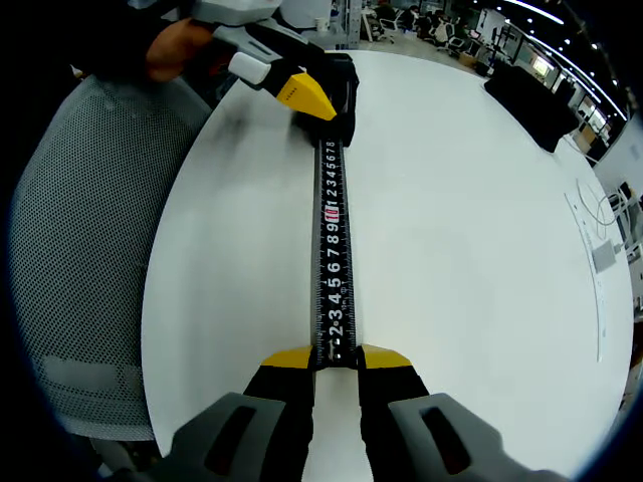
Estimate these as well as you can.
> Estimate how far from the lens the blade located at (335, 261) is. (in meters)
0.134 m
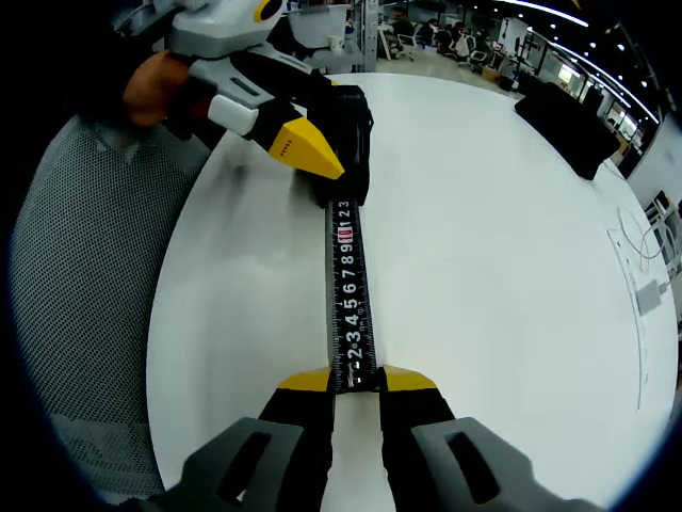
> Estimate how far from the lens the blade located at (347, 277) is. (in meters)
0.137 m
